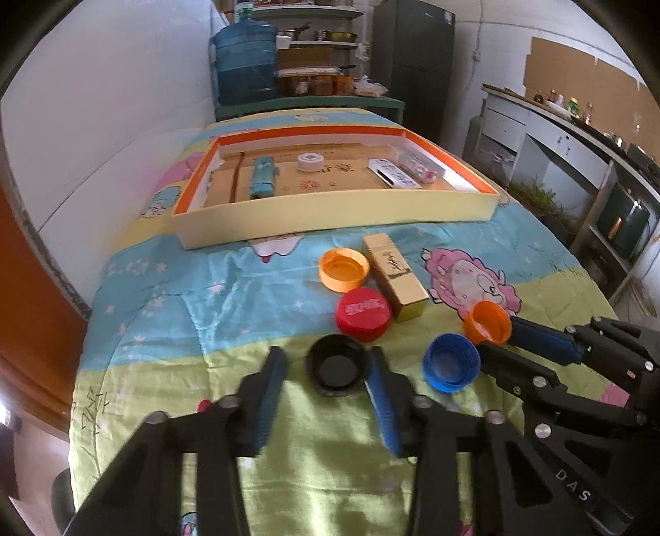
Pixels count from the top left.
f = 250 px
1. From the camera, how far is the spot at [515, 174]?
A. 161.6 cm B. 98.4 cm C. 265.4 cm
B
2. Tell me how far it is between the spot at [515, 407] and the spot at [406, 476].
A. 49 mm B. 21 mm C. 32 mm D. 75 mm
D
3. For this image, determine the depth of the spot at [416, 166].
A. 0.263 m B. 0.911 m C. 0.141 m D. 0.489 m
A
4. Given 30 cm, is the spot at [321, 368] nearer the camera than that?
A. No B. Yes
B
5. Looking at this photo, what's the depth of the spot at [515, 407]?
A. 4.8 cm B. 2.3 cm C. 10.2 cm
C
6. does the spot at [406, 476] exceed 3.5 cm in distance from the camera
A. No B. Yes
B
